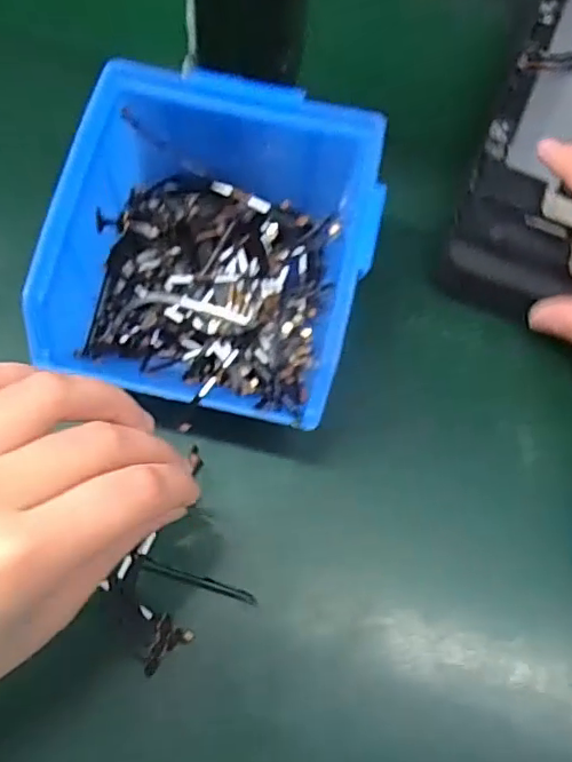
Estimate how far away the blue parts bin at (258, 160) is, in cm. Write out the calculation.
Edges: (246, 81), (158, 399)
Actual span: about 14.4 cm
Span in the image = sqrt((246 - 158)^2 + (399 - 81)^2) = 330 px
Focal length: about 650 px
Depth = focal length * actual span / span in the image = 650 * 14.4 / 330 = 28.4 cm
